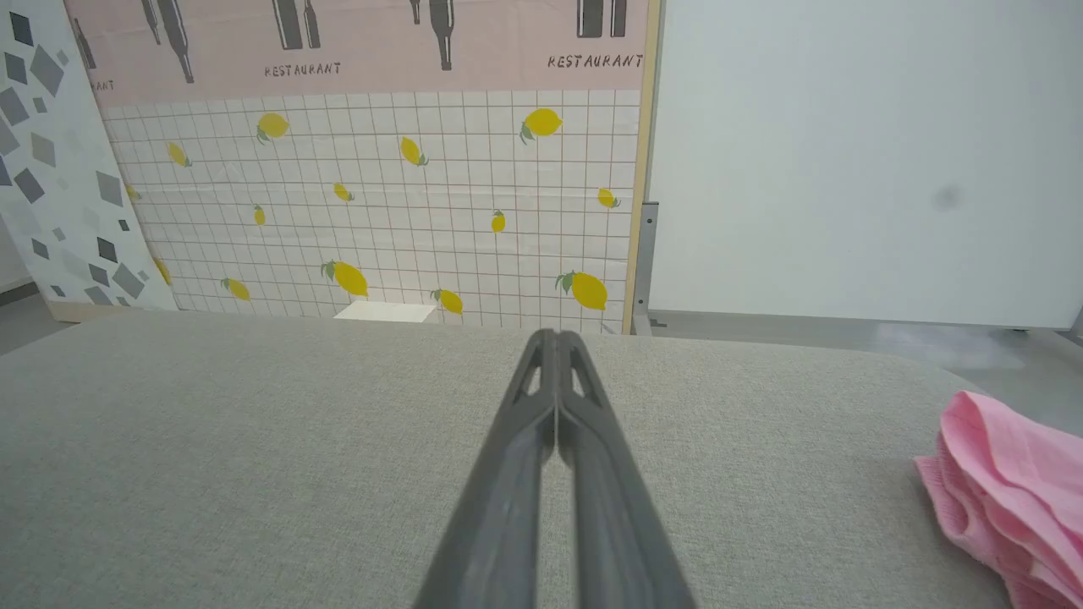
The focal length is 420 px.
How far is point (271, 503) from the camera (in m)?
0.249
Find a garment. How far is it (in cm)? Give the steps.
Pixel: (1002, 477)
Edges: (999, 401), (999, 574)
Size in the image = 574 - 401 = 173 px
True size ≈ 9.2 cm
Depth = focal length · true size / size in the image = 420 · 9.2 / 173 = 22.3 cm
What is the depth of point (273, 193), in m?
0.964
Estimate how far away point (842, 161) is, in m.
0.902
